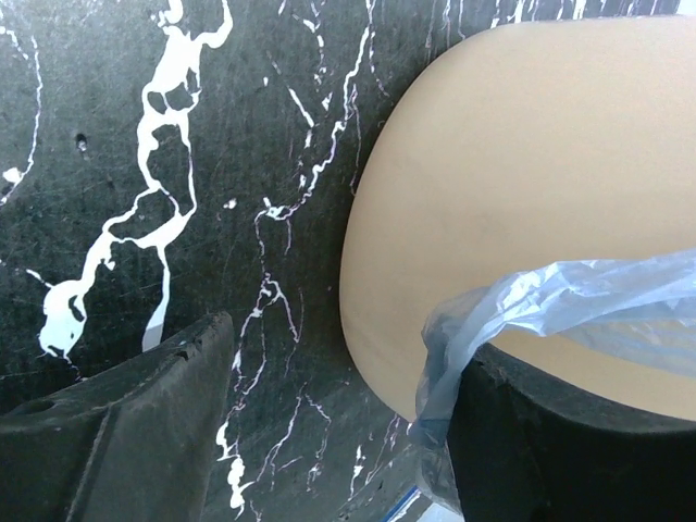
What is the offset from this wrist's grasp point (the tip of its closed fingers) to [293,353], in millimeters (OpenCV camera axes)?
(-18, 21, 52)

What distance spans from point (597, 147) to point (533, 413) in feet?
0.29

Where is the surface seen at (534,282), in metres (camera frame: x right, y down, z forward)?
(0.041, 0.005, 0.105)

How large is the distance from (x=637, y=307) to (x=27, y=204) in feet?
0.46

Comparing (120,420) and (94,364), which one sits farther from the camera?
(94,364)

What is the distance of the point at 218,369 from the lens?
0.419 feet

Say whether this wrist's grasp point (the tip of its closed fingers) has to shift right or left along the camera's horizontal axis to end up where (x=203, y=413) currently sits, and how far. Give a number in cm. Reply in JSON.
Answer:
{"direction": "left", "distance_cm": 3.0}

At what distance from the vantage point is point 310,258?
189mm

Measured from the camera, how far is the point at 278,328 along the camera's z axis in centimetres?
18.8

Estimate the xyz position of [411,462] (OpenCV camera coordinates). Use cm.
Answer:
(5.0, 15.8, 36.7)

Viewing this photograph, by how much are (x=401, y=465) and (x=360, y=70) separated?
290mm

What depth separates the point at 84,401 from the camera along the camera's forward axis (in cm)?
7.6

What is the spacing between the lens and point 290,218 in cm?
17.2

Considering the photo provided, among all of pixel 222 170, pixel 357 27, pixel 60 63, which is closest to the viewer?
pixel 60 63

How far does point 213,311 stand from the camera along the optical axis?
0.518 feet

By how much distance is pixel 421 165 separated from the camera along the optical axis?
6.55 inches

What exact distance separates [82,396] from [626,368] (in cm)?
12.6

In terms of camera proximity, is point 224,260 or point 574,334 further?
point 224,260

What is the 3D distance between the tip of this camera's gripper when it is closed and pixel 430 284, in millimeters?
39

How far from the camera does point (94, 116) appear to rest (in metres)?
0.11

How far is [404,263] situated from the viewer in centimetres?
17.3

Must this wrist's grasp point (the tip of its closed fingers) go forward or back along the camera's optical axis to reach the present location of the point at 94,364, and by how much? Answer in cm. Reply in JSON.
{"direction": "back", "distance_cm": 2.0}

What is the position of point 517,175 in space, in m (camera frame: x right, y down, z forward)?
(0.051, -0.026, 0.142)

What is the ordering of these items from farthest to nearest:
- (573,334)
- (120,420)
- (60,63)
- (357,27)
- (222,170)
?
(357,27), (222,170), (573,334), (60,63), (120,420)

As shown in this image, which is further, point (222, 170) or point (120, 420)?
point (222, 170)

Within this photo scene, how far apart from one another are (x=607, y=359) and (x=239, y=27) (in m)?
0.13

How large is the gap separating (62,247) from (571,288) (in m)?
0.12
